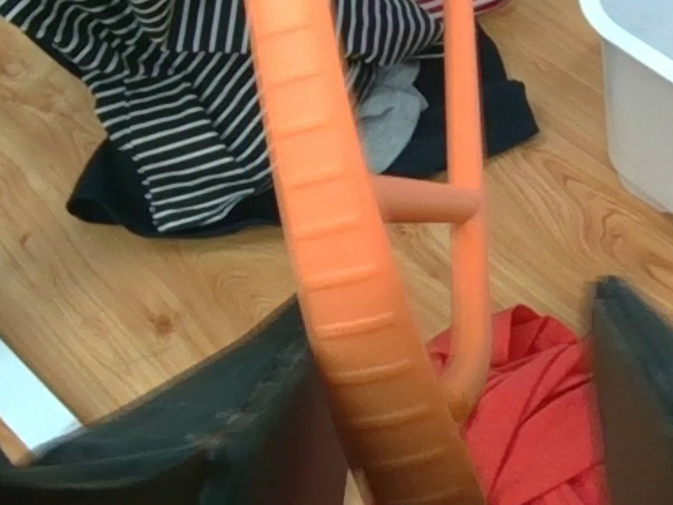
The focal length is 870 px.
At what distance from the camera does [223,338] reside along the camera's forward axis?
1.909 ft

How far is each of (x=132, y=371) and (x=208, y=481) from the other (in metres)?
0.526

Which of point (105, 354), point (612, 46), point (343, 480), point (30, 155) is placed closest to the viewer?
point (343, 480)

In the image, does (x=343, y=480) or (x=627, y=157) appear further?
(x=627, y=157)

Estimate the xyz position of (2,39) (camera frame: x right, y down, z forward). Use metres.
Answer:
(-0.274, -0.178, 0.763)

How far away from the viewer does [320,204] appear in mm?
101

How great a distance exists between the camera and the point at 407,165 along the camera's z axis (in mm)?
599

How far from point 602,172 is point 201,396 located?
539mm

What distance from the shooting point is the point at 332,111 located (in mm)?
102

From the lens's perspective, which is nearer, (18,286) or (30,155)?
(18,286)

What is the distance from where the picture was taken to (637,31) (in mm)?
510

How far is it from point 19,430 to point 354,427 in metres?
0.491

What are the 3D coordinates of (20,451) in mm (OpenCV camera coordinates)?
(-185, 118, 566)

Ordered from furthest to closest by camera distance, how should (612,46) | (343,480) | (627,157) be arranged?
(627,157) → (612,46) → (343,480)

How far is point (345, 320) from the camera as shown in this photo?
0.102 metres

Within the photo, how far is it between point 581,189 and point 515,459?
8.86 inches

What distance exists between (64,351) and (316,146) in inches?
20.94

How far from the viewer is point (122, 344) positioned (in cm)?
59.4

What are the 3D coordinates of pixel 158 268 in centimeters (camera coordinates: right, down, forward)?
(-11.7, 0.9, 61.9)

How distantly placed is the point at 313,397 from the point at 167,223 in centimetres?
51.7

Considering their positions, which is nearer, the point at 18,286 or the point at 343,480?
the point at 343,480

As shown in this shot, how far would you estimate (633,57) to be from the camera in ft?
1.392

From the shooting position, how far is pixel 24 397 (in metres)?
0.563
